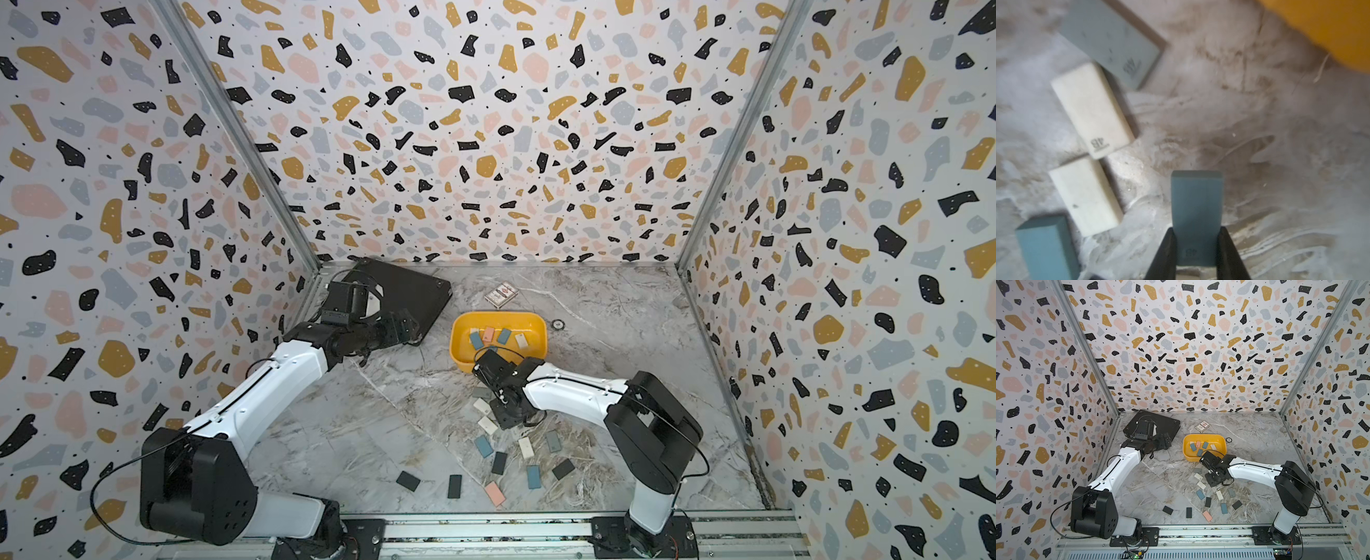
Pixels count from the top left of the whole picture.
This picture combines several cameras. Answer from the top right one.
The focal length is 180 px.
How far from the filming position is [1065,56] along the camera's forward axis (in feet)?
0.330

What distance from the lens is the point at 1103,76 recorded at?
98 millimetres

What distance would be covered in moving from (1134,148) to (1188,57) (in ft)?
0.195

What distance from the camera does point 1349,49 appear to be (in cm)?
9.1

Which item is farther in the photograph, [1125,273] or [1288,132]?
[1125,273]

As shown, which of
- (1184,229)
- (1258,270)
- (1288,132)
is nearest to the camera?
(1184,229)

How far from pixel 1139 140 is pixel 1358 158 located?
14.6 centimetres

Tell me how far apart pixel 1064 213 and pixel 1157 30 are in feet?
0.396

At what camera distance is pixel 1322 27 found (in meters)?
0.089

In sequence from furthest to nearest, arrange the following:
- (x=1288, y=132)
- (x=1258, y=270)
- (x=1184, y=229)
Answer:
1. (x=1258, y=270)
2. (x=1288, y=132)
3. (x=1184, y=229)

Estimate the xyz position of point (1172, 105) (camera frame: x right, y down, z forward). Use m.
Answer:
(-0.006, -0.019, 0.105)

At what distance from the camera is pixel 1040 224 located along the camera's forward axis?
0.117 m

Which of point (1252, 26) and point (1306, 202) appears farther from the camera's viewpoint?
point (1306, 202)

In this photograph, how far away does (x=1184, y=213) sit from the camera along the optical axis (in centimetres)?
8.3

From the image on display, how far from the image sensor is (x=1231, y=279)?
6.2 cm

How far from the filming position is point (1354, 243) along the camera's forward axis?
0.126 meters

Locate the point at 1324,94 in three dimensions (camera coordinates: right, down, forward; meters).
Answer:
(0.087, -0.027, 0.102)

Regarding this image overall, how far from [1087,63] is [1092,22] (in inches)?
0.72

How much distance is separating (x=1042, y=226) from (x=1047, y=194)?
0.017 metres

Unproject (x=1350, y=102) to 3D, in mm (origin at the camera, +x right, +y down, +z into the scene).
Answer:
(106, -22, 103)

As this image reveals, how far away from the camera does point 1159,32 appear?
0.096 m

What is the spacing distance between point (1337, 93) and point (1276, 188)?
0.068m

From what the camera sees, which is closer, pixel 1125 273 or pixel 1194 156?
pixel 1194 156
